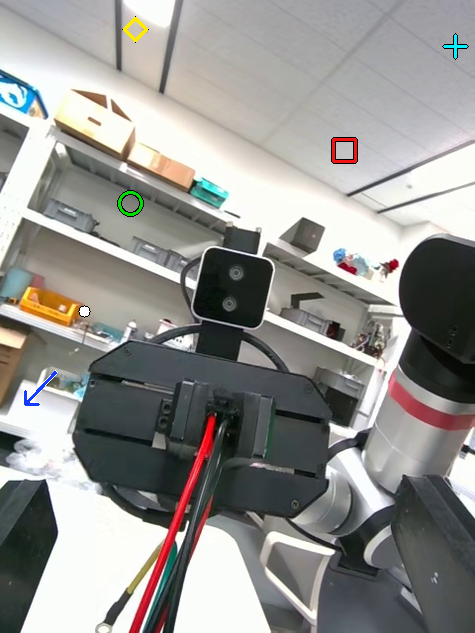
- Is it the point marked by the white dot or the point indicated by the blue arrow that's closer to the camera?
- Comparing how far the point marked by the white dot and the point indicated by the blue arrow are from the camera, the nearer is the point indicated by the blue arrow.
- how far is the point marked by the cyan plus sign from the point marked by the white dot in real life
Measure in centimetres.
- The direct distance between the point marked by the white dot and the point marked by the cyan plus sign works out to 258 cm.
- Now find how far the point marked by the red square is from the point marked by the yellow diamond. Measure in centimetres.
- Taking depth into account, the point marked by the yellow diamond and the point marked by the red square are 162 cm apart.
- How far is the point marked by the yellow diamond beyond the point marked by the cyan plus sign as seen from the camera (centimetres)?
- The point marked by the yellow diamond is farther from the camera than the point marked by the cyan plus sign by 53 cm.
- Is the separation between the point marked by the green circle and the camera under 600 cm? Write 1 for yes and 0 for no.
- 1
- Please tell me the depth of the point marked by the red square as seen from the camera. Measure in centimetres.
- The point marked by the red square is at a depth of 289 cm.
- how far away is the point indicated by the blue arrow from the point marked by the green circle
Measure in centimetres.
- The actual distance between the point marked by the green circle and the point indicated by the blue arrow is close to 152 cm.
